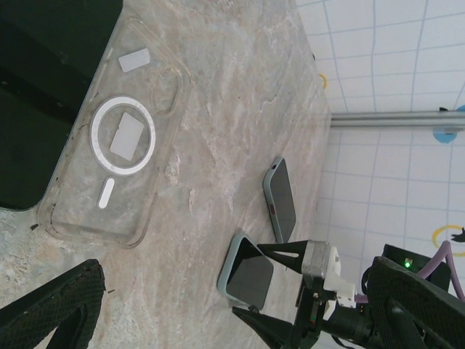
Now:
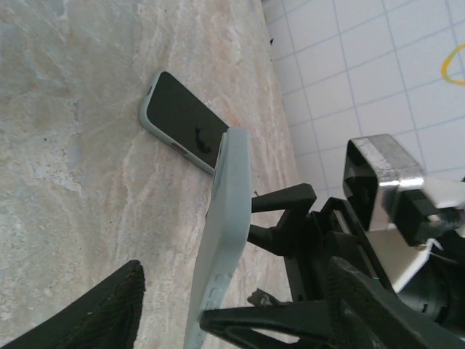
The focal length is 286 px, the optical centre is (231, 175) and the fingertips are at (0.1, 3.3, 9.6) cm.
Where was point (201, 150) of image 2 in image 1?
[280, 217]
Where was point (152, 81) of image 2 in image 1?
[277, 161]
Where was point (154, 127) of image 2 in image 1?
[269, 191]
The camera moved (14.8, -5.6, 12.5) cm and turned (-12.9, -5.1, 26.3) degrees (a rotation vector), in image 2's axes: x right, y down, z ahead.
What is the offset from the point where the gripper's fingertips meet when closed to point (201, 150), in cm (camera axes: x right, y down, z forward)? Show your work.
In image 1: (280, 217)
Lens distortion: small
With the camera's turn undone = (280, 217) rotated by (12.9, 5.1, -26.3) degrees = (305, 122)
Shift in x = 305 - 201 = 104 px
Pixels from centre = 305 - 231 = 74 px
Depth = (focal length · move right - pixels from centre · move ahead) / shift = (286 · 14.8 - 74 · 12.5) / 104 = (4232.8 - 925) / 104 = 3307.8 / 104 = 31.8 cm
Right of the camera = (x - centre x) · depth / focal length = (201 - 231) · 31.8 / 286 = -3.3 cm
Down from the camera = (y - centre y) · depth / focal length = (150 - 175) · 31.8 / 286 = -2.8 cm
Offset = (right, down, depth) - fingertips = (-3.3, -2.8, 31.8) - (0.1, 3.3, 9.6) = (-3.4, -6.1, 22.2) cm
If I closed now, would that point be between the fingertips? no
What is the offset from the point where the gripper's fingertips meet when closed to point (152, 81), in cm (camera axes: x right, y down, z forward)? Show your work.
In image 1: (277, 161)
Lens distortion: small
With the camera's turn undone = (277, 161) rotated by (12.9, 5.1, -26.3) degrees = (279, 69)
Shift in x = 279 - 152 = 127 px
Pixels from centre = 279 - 231 = 48 px
Depth = (focal length · move right - pixels from centre · move ahead) / shift = (286 · 14.8 - 48 · 12.5) / 127 = (4232.8 - 600) / 127 = 3632.8 / 127 = 28.6 cm
Right of the camera = (x - centre x) · depth / focal length = (152 - 231) · 28.6 / 286 = -7.9 cm
Down from the camera = (y - centre y) · depth / focal length = (81 - 175) · 28.6 / 286 = -9.4 cm
Offset = (right, down, depth) - fingertips = (-7.9, -9.4, 28.6) - (0.1, 3.3, 9.6) = (-8.0, -12.7, 19.0) cm
If I closed now, would that point be between the fingertips? no
